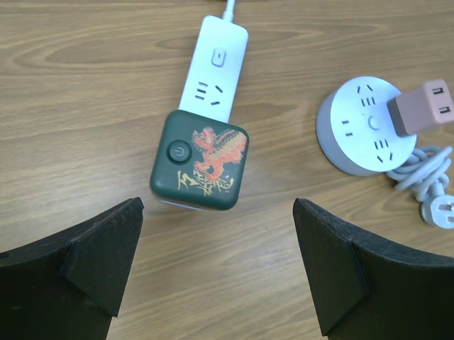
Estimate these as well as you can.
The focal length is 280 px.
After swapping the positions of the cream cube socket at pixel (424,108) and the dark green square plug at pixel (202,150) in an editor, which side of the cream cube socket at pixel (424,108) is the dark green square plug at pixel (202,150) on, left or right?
Right.
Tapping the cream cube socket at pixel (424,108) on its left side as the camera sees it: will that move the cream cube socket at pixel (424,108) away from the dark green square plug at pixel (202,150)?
Yes.
